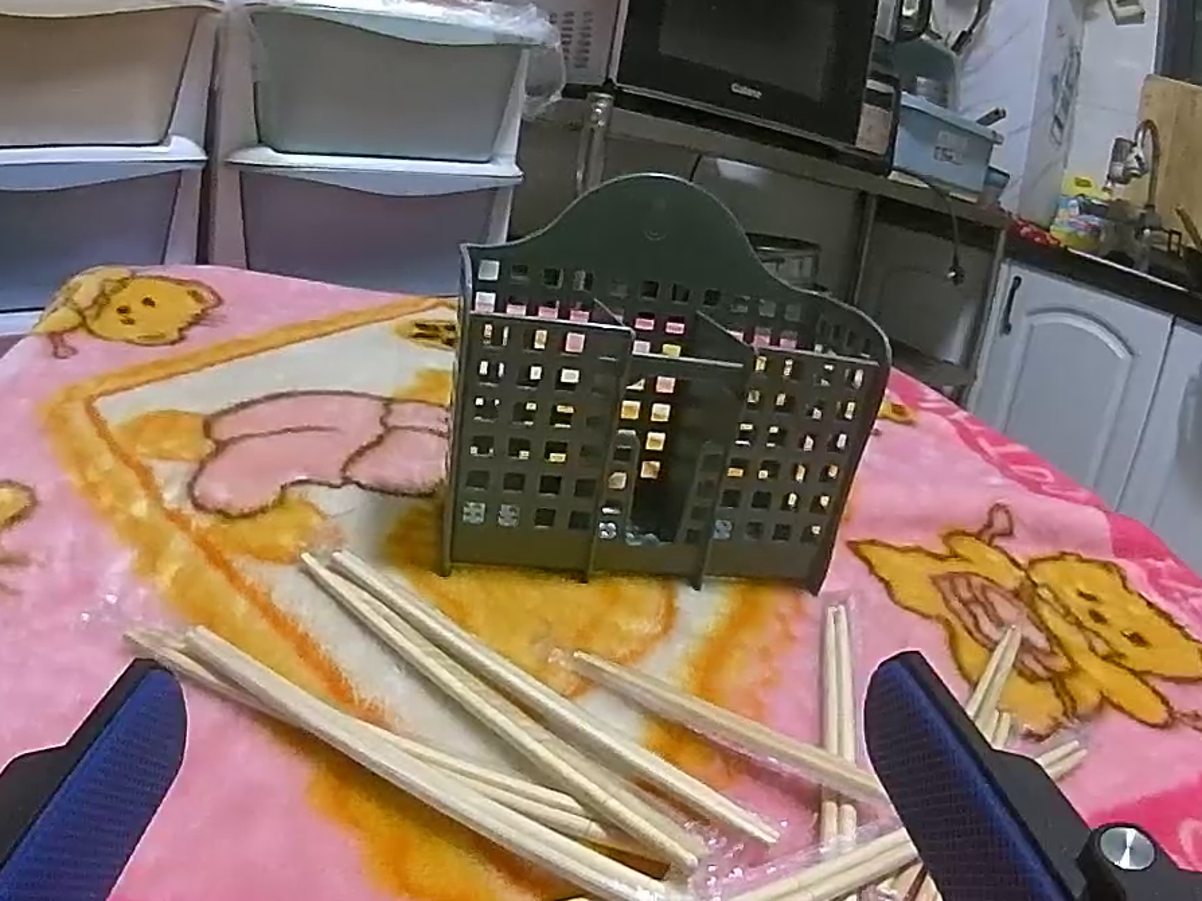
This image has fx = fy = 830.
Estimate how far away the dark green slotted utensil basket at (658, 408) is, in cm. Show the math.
True size ≈ 17.5 cm
Opposite edges: (658, 574), (680, 181)
Size in pixels = √((680 - 658)² + (574 - 181)²) = 394 px
Depth = focal length × true size / size in pixels = 830 × 17.5 / 394 = 36.9 cm
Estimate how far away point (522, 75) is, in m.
0.89
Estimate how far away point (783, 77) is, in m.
0.97
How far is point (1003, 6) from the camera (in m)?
1.63
